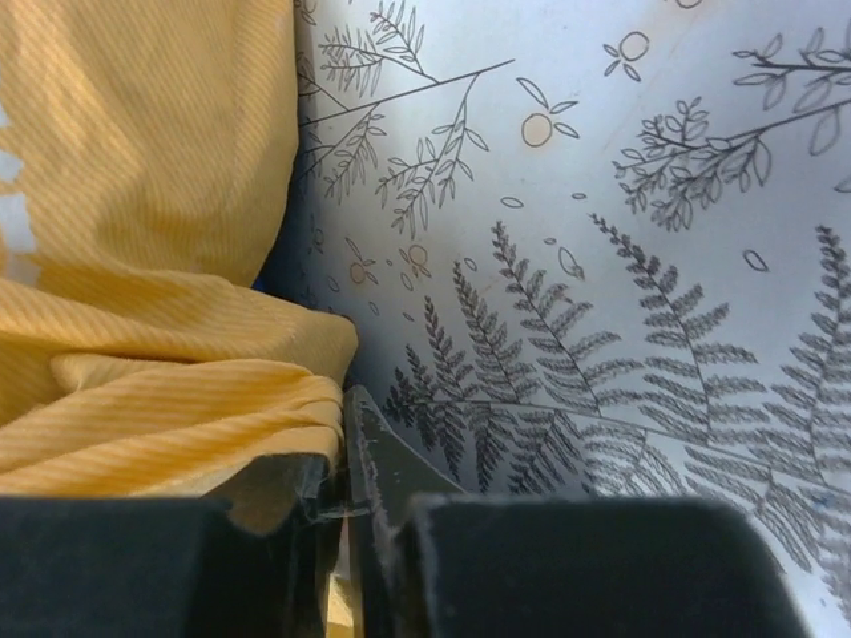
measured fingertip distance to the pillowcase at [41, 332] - 2.9 inches
